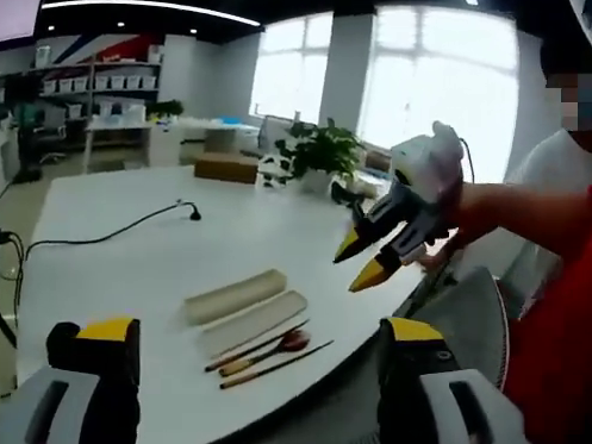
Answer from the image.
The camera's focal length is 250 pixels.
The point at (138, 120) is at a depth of 2.65 metres.
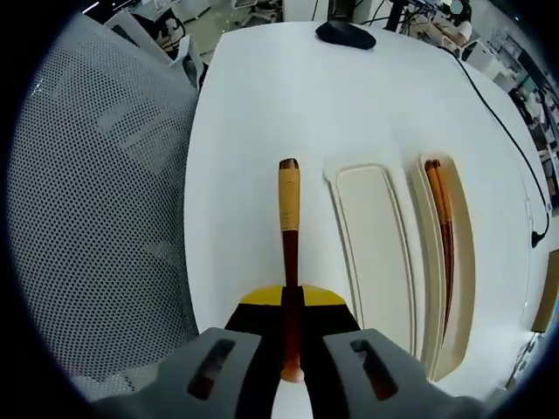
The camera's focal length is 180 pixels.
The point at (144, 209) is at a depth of 0.13 metres.
